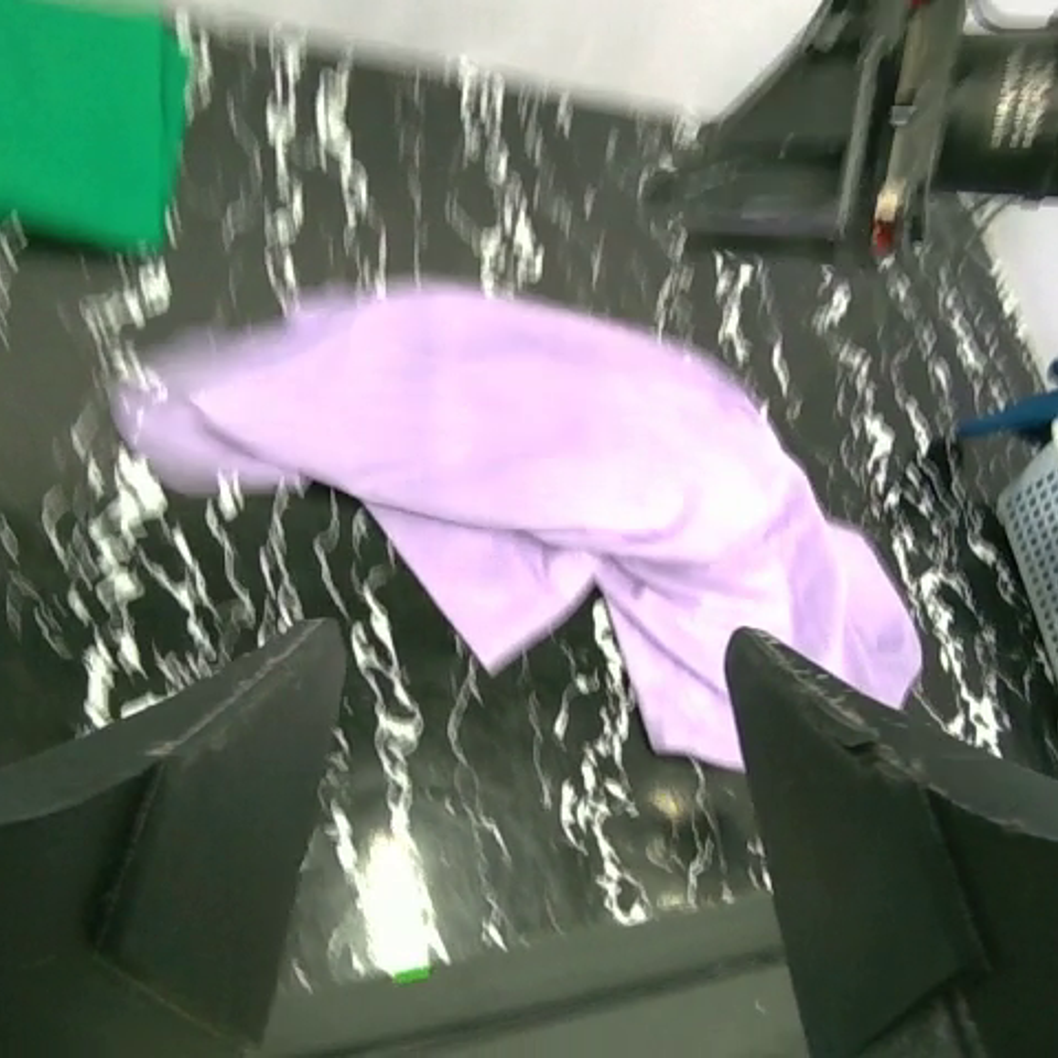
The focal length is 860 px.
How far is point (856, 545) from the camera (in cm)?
68.8
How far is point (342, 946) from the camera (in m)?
0.464
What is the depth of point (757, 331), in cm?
76.6
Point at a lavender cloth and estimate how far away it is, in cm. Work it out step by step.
Position in the image: (538, 452)
Edges: (275, 329), (906, 690)
Span in pixels = sqrt((906 - 275)^2 + (690 - 329)^2) = 727 px
True span: about 54.2 cm
Depth = focal length * true span / span in pixels = 860 * 54.2 / 727 = 64.1 cm
